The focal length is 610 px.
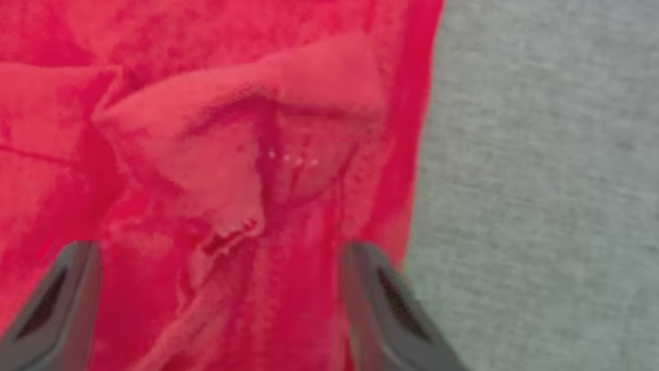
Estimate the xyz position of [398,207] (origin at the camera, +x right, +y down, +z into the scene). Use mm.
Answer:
(13, 4, 124)

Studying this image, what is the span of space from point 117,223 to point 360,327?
48 millimetres

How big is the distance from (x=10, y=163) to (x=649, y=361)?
0.424 feet

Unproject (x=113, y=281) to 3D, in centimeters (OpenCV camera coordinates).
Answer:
(-4.0, 1.8, 10.7)

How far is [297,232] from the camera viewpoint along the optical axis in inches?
4.62

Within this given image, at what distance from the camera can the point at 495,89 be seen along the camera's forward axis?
13.5 cm

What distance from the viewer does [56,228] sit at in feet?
0.35

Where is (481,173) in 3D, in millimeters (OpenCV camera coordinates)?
(30, -2, 131)

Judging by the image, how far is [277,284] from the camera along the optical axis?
0.378 ft

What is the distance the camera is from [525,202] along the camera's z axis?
130mm

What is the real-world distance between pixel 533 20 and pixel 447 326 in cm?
6.7

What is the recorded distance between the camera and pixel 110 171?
0.362ft

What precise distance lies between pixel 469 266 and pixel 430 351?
4.5 cm

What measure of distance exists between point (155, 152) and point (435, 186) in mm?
59

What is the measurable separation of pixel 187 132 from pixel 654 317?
98 millimetres

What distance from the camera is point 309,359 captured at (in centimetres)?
11.4

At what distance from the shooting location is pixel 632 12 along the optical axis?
0.14m

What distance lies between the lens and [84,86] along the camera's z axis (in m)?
0.11
